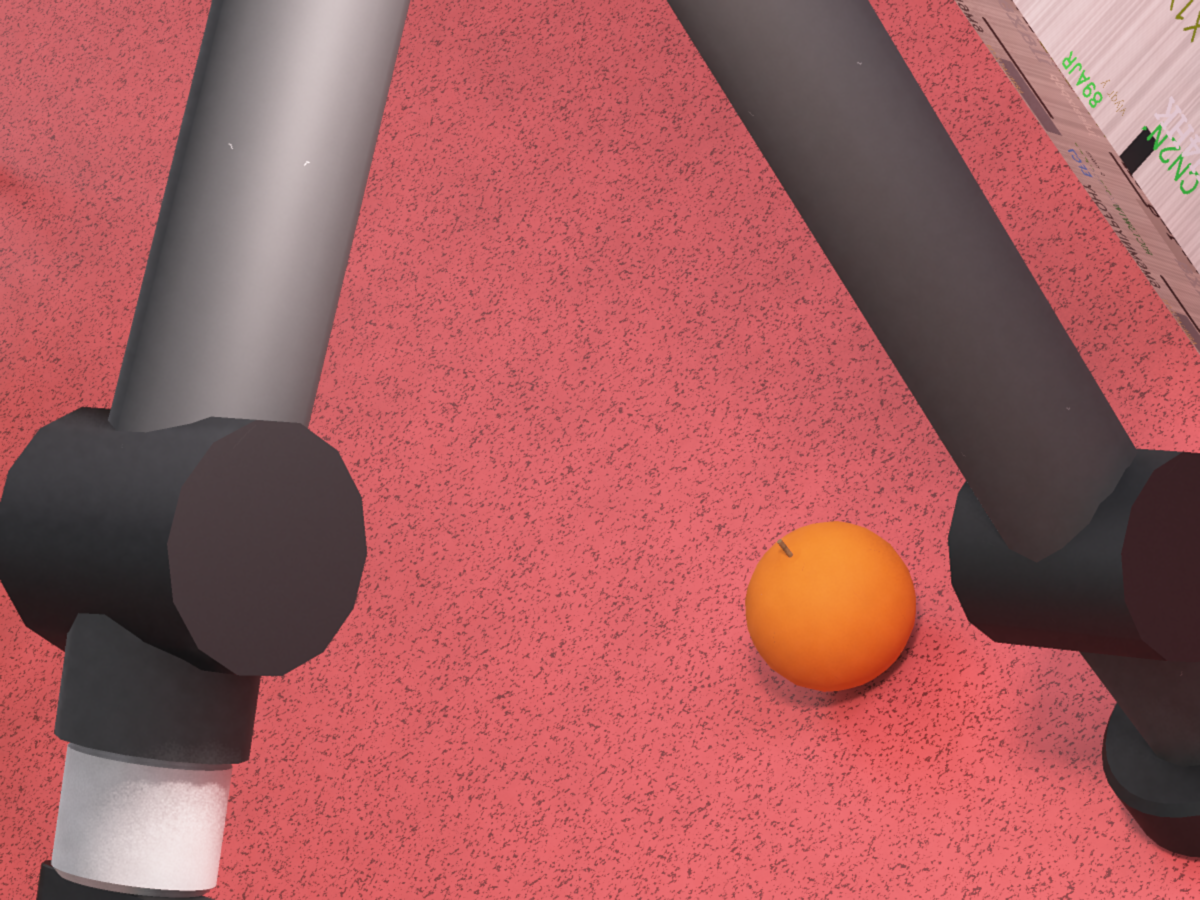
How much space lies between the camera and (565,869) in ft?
7.598

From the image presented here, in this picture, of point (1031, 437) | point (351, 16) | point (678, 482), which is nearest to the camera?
point (351, 16)

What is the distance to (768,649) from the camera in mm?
2263

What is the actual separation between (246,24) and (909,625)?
668mm

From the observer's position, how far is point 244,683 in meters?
1.670

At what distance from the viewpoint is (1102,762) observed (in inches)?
83.32

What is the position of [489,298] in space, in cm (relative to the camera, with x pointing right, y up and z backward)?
(-5.9, 8.0, -268.1)

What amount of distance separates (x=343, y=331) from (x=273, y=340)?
1069 millimetres

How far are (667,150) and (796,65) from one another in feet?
2.672

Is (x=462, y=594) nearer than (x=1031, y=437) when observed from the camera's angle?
No

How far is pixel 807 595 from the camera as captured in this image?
2246 mm

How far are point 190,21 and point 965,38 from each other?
64.8 centimetres

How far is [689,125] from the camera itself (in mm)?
2689

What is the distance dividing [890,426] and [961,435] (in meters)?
0.436

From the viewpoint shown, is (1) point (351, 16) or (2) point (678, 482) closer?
(1) point (351, 16)

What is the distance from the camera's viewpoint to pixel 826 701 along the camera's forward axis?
7.531 feet

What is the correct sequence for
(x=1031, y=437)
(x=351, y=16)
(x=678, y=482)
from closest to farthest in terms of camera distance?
(x=351, y=16) < (x=1031, y=437) < (x=678, y=482)

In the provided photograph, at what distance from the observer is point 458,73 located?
2859 mm

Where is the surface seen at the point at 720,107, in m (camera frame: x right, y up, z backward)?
(0.064, 0.182, -2.685)

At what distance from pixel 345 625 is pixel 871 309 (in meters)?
0.659

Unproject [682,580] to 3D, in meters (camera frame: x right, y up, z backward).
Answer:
(0.039, -0.062, -2.418)

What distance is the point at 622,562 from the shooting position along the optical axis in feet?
8.051
